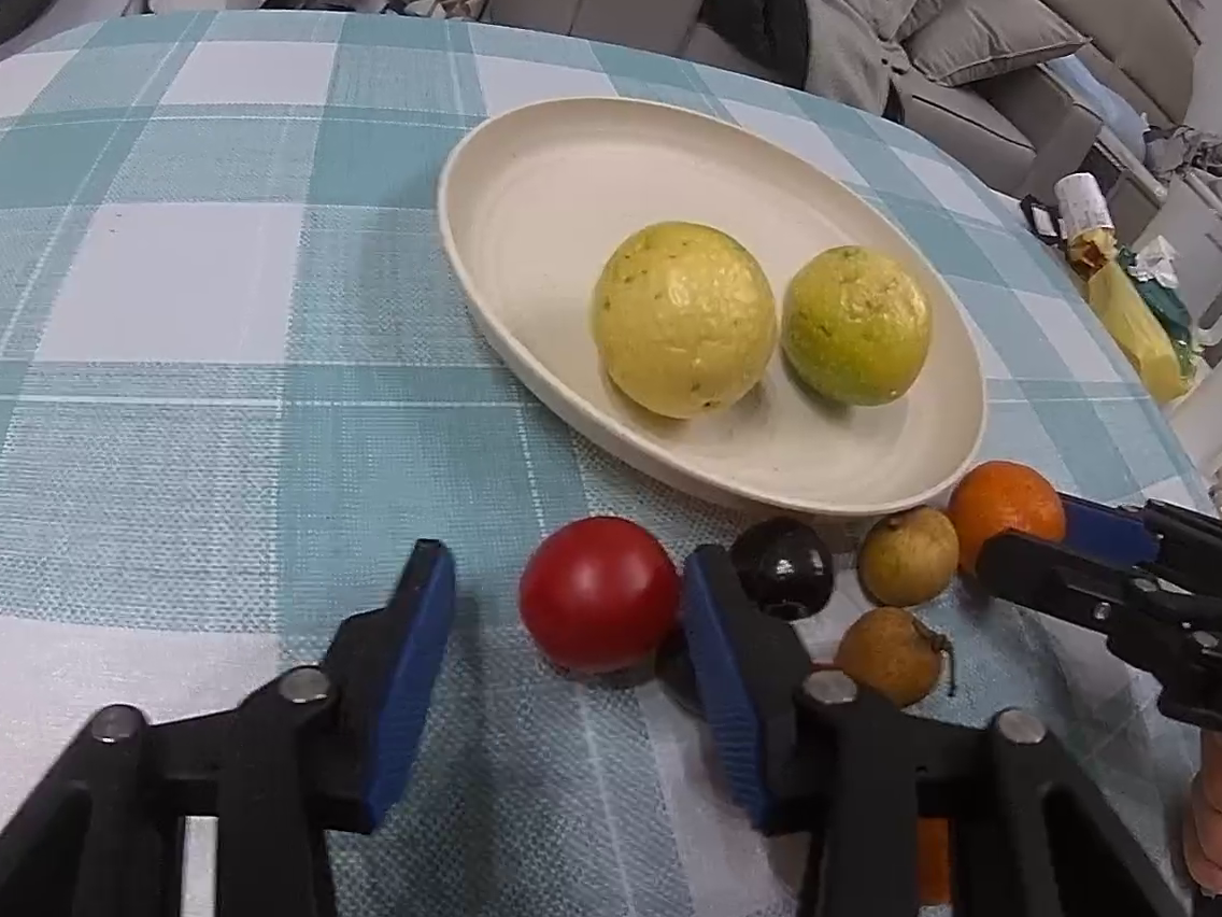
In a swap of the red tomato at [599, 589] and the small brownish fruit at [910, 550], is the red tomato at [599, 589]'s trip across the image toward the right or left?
right
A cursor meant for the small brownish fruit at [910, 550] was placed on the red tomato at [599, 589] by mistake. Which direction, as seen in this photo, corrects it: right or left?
right
